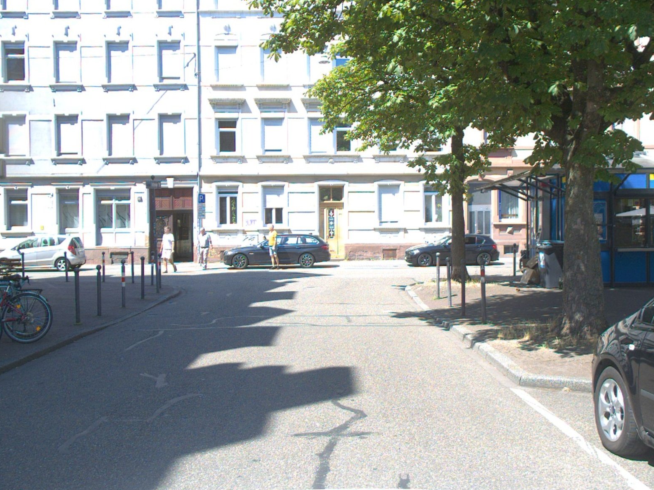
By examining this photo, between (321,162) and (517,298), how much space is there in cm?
2152

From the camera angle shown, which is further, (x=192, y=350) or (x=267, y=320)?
(x=267, y=320)

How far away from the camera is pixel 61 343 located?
400 inches

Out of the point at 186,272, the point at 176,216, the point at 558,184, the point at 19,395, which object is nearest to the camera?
the point at 19,395

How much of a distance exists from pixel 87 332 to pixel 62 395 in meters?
4.45

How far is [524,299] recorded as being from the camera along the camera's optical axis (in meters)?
14.5

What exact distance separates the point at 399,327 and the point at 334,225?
24268 millimetres

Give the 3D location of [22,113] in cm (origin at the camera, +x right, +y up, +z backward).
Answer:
(-1557, 641, -3491)

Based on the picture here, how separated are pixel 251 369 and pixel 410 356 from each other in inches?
84.6

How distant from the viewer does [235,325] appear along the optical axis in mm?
11947

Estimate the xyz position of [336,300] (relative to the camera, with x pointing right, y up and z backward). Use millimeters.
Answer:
(214, -1241, -15931)

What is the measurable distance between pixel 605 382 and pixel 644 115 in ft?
18.4

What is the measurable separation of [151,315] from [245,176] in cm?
2177

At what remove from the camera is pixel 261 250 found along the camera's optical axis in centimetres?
3034

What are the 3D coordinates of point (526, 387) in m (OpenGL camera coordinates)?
(2.12, -1.44, -7.18)

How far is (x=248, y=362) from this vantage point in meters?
8.47

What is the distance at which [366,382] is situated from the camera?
7.26 m

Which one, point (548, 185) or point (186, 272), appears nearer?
point (548, 185)

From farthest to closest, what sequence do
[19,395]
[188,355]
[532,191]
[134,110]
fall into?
1. [134,110]
2. [532,191]
3. [188,355]
4. [19,395]

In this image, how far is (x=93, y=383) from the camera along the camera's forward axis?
756 cm

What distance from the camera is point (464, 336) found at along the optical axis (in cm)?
1022

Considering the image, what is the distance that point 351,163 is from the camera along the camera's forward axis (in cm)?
3509

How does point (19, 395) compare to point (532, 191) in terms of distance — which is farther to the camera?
point (532, 191)
